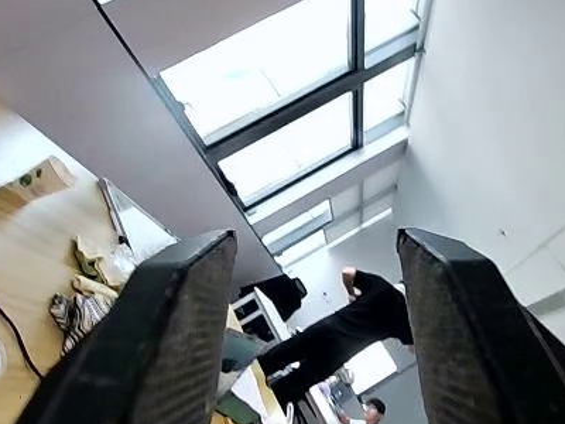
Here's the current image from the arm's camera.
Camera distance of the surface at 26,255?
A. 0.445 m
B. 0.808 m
B.
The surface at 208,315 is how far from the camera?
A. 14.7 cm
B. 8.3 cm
B.
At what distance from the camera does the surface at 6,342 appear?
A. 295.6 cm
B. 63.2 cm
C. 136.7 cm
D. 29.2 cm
B.
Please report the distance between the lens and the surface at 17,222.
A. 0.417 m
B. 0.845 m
B.
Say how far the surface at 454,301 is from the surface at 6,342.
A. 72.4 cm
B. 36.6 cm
A.
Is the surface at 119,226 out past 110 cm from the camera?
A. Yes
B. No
A.
